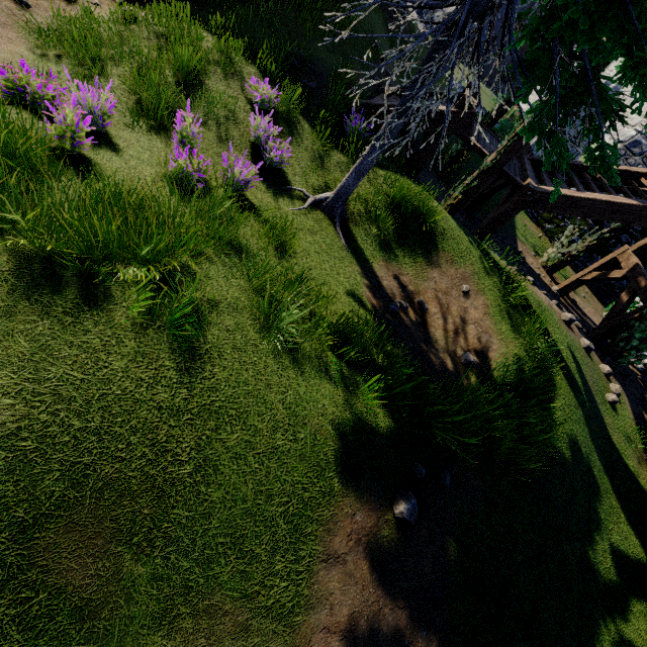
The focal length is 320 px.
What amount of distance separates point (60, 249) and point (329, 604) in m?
4.35

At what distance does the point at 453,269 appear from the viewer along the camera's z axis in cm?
695

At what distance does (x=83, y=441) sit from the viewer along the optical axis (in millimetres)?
2572

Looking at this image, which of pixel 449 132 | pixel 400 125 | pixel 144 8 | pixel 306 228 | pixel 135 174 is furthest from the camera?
pixel 449 132

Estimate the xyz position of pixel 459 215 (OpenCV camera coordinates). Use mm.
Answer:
(4660, -3690, 11086)

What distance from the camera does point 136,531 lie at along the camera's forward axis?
2.63 m

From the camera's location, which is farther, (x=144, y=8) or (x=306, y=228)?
(x=144, y=8)

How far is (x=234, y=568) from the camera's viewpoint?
292 cm

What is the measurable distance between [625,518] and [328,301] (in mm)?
7098

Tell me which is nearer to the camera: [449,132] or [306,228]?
[306,228]

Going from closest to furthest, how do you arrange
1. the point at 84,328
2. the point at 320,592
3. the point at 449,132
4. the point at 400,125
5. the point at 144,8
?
the point at 84,328 < the point at 320,592 < the point at 400,125 < the point at 144,8 < the point at 449,132

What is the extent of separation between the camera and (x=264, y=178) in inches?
242

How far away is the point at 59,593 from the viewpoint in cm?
234

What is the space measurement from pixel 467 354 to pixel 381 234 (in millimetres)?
2926

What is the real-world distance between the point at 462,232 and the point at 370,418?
557 centimetres

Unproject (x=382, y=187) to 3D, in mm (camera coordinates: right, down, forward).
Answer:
(1312, -3016, 7176)

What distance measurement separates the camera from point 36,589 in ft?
7.50

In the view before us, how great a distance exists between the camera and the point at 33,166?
3564mm

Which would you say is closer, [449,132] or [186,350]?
[186,350]

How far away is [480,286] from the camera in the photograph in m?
6.95

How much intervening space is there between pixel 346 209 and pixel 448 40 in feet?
9.95

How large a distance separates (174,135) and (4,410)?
465 centimetres

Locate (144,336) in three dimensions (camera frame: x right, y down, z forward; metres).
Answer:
(-1.68, 0.12, 3.03)
